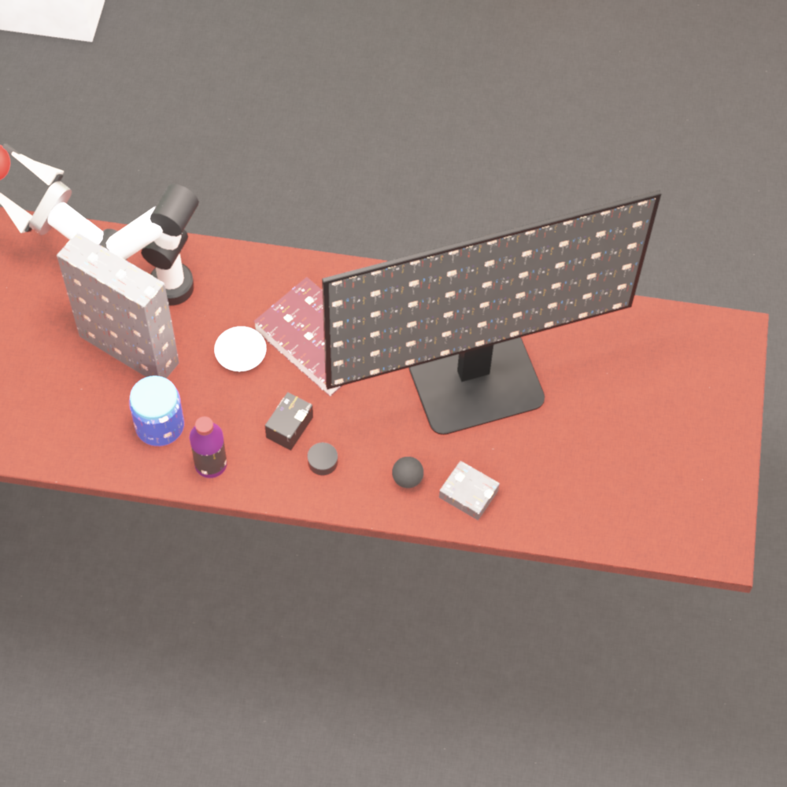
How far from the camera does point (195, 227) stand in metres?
4.251

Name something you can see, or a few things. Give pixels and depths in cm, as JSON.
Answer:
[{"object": "ball", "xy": [408, 472], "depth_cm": 303.7}, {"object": "jar", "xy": [157, 411], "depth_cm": 302.0}]

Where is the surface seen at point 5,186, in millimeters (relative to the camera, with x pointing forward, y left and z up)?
(4299, 959, 513)

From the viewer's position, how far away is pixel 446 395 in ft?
10.371

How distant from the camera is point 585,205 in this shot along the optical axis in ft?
14.108

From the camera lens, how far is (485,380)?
3177 mm

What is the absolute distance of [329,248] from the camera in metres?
4.228

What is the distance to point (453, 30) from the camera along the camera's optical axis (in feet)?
14.957

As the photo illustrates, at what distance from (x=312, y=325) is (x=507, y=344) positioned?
362 mm

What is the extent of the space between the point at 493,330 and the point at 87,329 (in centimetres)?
74.5

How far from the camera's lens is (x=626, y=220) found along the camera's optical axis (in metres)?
2.838

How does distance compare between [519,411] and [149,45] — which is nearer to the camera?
[519,411]

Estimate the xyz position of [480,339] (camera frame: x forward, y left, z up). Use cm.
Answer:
(303.4, -15.2, 9.4)

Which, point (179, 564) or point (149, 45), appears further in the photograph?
point (149, 45)

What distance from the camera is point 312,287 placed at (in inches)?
127.60

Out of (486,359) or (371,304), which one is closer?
(371,304)

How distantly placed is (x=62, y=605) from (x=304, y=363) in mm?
975

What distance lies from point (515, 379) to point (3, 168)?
3.286 feet
